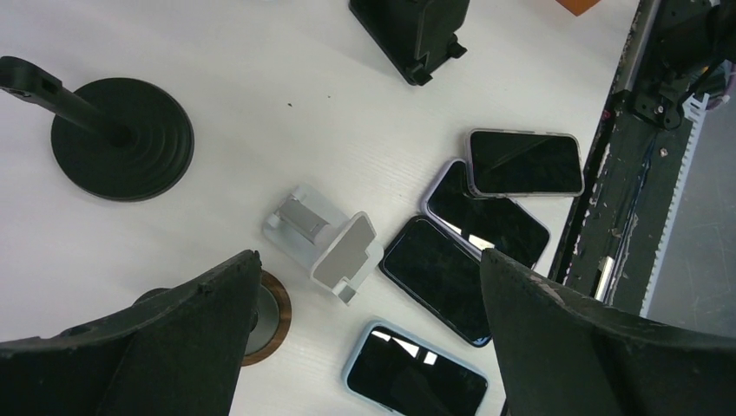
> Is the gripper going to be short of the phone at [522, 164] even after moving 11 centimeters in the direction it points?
Yes.
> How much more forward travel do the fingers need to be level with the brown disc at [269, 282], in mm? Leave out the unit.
94
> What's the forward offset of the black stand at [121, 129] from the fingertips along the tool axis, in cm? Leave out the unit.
17.1
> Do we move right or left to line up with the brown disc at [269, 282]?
left
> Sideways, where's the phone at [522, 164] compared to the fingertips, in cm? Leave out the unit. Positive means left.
-17.1
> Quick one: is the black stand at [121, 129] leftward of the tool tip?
Yes.
